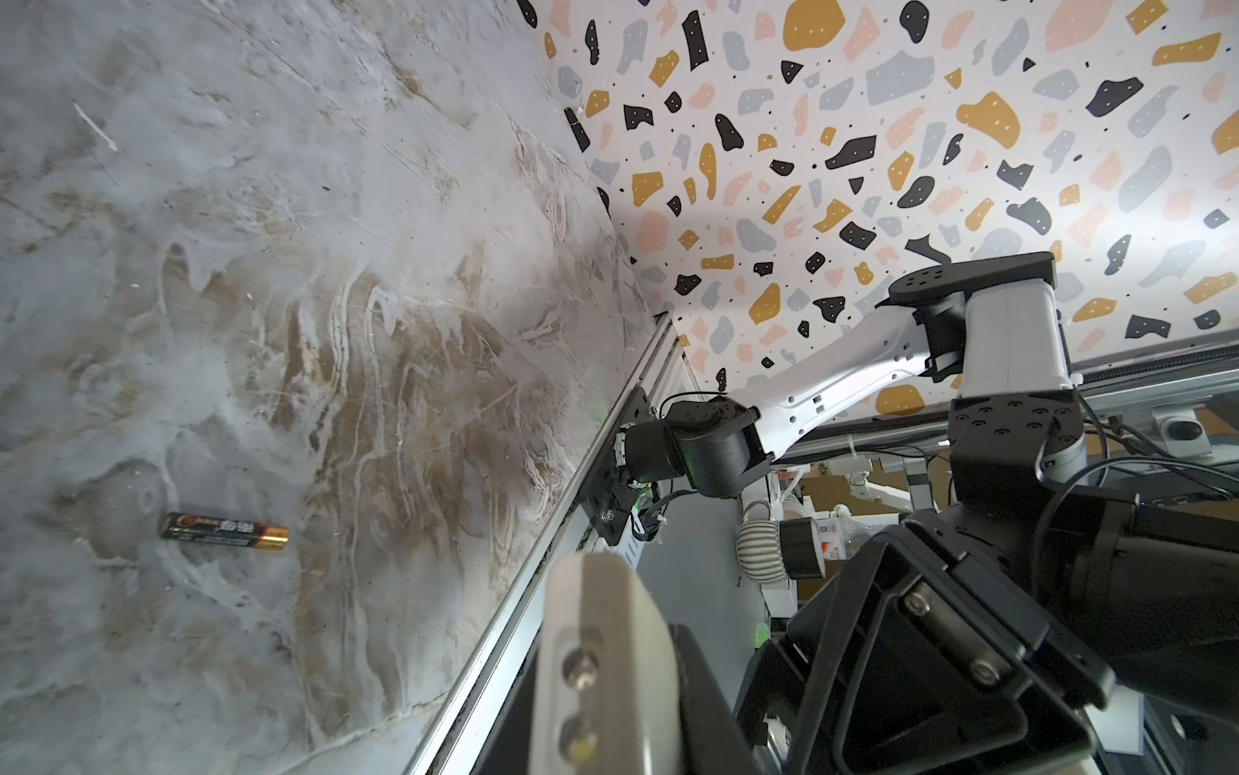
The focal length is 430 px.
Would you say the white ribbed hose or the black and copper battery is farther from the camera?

The white ribbed hose.

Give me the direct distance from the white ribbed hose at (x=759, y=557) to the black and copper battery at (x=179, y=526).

28.9 inches.

